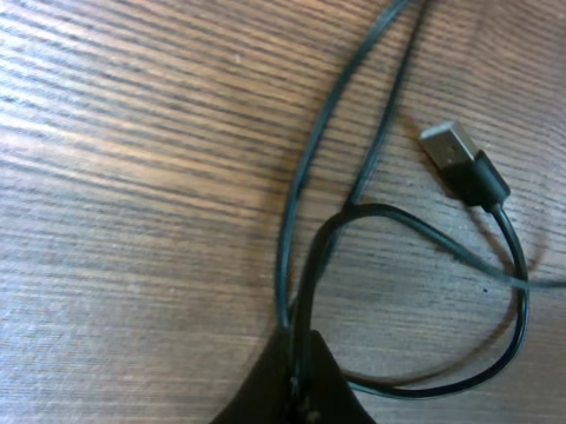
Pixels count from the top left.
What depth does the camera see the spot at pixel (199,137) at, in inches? 4 inches
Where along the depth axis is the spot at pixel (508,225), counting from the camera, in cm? 12 centimetres
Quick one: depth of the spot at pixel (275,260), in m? 0.11 metres
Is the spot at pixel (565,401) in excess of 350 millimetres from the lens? no
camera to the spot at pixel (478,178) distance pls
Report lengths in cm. 11 centimetres
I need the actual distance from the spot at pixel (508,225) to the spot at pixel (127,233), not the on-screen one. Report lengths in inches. 5 inches
